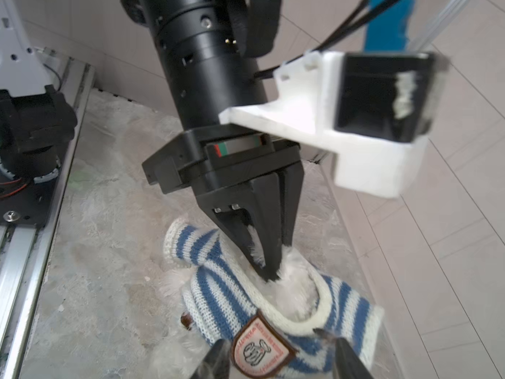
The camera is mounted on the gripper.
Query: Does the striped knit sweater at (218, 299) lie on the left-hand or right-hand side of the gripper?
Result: left
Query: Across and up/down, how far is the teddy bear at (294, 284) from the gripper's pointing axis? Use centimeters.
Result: 1.4 to the right, 2.0 down
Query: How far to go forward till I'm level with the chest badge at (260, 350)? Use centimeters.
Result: 3.3
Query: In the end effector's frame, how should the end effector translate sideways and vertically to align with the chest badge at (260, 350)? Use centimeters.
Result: 0.8 to the left, 4.4 down
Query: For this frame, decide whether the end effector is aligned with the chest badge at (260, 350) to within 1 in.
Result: No
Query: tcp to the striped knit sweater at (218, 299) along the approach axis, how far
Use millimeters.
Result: 57
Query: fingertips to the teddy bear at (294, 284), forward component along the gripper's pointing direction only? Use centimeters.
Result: 5.8
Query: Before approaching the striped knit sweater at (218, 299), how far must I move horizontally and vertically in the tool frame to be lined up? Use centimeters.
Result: 3.5 to the left, 3.0 down
